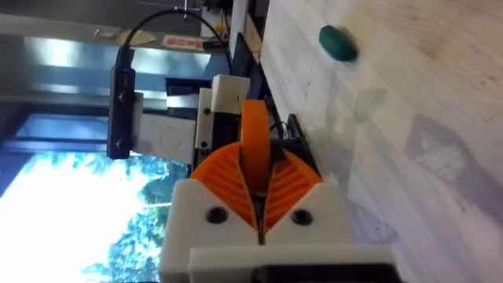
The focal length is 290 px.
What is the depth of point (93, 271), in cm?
268.5
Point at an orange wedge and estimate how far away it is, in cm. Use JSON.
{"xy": [255, 145], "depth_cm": 18.8}
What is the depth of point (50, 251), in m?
2.703
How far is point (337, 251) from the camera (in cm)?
11.2
